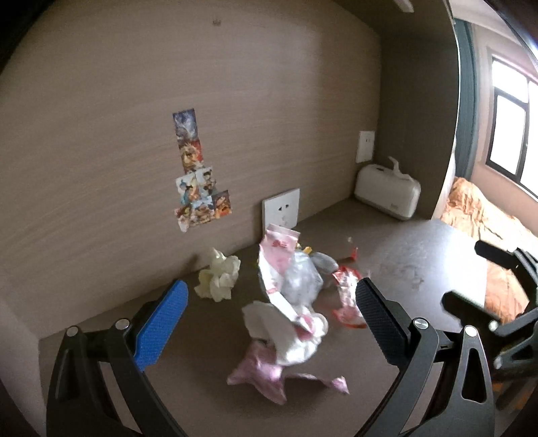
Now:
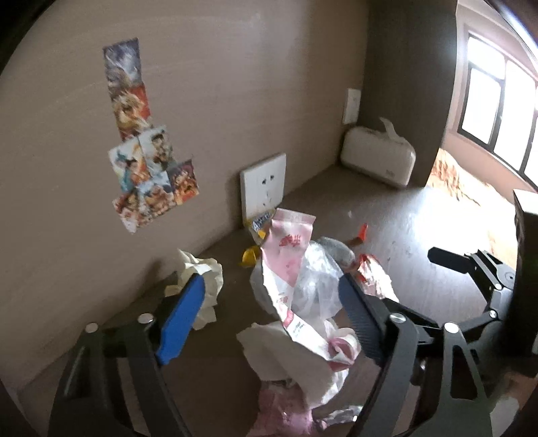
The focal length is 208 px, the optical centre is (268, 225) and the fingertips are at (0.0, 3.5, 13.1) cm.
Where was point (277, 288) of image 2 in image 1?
[270, 274]
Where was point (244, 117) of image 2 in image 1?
[266, 162]
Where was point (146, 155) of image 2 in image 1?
[199, 184]
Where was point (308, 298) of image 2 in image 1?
[294, 288]
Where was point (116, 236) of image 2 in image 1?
[172, 233]
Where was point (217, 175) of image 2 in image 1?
[245, 202]
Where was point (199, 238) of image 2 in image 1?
[230, 243]
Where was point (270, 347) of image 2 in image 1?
[262, 317]
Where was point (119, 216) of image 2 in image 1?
[177, 219]
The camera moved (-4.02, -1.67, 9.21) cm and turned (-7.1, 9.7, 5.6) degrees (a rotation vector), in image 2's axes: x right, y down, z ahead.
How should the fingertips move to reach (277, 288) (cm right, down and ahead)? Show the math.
Same point in image 1: (270, 274)
Lens distortion: small
Corrected for the turn = (270, 274) rotated by (7.1, -9.7, -5.6) degrees = (238, 249)
Disparity in x = 238 - 277 = -39 px
Pixels from centre = 238 - 268 = -30 px
Depth = (focal length * move right - pixels from centre * move ahead) / disparity = (208 * (-4.02) - (-30) * 9.21) / (-39) = (-836.16 - (-276.3)) / (-39) = -559.86 / (-39) = 14.4 cm
Right of the camera = (x - centre x) * depth / focal length = (277 - 268) * 14.4 / 208 = 0.6 cm
Down from the camera = (y - centre y) * depth / focal length = (288 - 225) * 14.4 / 208 = 4.4 cm
Offset = (right, down, depth) - fingertips = (0.6, 4.4, 14.4) - (0.0, 3.5, 13.1) = (0.6, 0.9, 1.3) cm
Between the fingers? maybe
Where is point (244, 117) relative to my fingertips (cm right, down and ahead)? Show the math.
Same point in image 1: (266, 162)
Lens distortion: too large to triangulate
Depth ≈ 20.2 cm
Right of the camera ≈ -2.6 cm
Down from the camera ≈ -11.7 cm
Offset = (right, down, depth) - fingertips = (-2.6, -11.7, 20.2) - (0.0, 3.5, 13.1) = (-2.6, -15.2, 7.1) cm
Between the fingers? no
